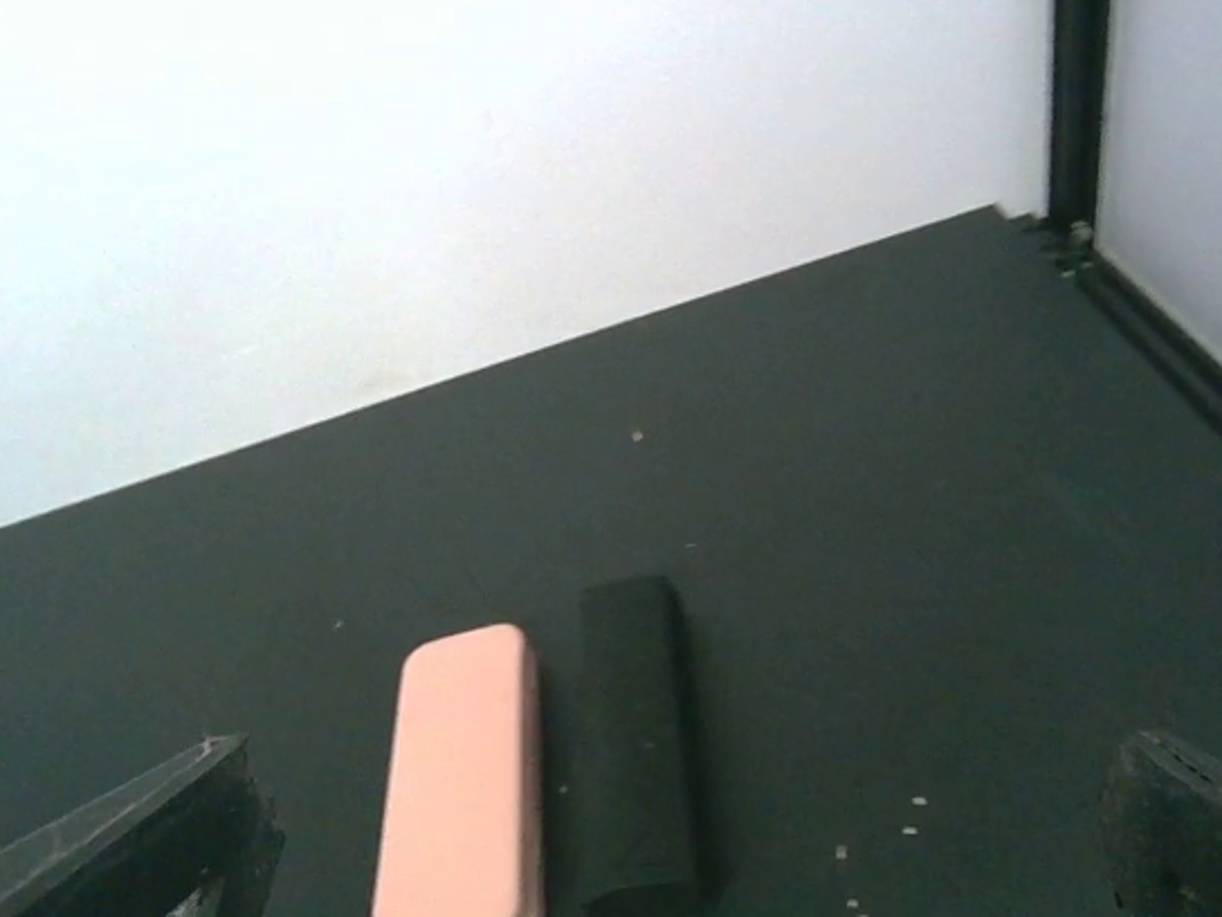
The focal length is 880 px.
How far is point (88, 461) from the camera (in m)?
0.738
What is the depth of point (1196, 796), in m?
0.077
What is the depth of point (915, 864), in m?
0.361
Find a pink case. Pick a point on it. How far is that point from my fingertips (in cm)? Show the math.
Where the fingertips would meet: at (685, 783), depth ≈ 9.6 cm
Pink case: at (457, 879), depth ≈ 37.8 cm
Forward = object depth - fingertip depth = 37.8 - 9.6 = 28.2 cm
Right of the fingertips ≈ -9.1 cm
Down from the fingertips ≈ 14.1 cm
Total distance = √(forward² + right² + down²) = √(28.2² + (-9.1)² + 14.1²) = 32.8 cm
